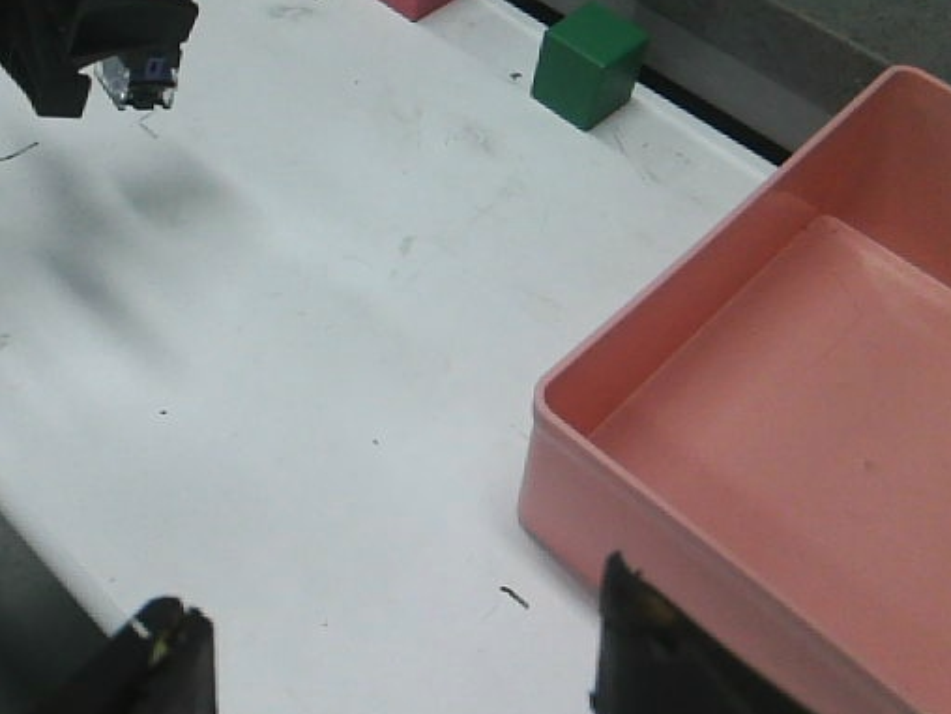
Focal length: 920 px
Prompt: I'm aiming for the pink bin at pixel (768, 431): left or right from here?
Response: right

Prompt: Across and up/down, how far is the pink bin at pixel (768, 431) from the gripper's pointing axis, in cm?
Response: right by 19 centimetres, then down by 11 centimetres

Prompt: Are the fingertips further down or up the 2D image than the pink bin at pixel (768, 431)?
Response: down

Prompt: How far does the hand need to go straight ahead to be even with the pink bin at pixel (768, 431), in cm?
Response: 34 centimetres

